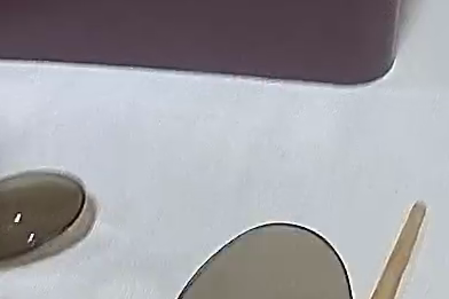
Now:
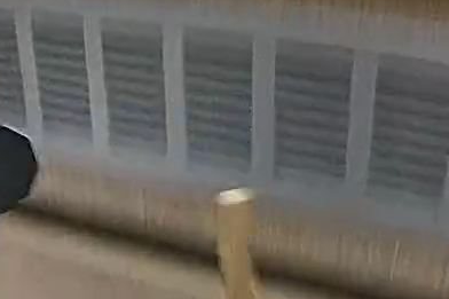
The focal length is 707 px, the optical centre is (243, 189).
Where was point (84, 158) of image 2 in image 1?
out of view
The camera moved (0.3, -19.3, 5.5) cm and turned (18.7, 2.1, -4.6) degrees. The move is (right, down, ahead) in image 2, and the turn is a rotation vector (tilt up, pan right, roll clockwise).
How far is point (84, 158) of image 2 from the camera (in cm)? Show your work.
Same point in image 1: out of view, so can't triangulate
Estimated depth ≈ 31.6 cm
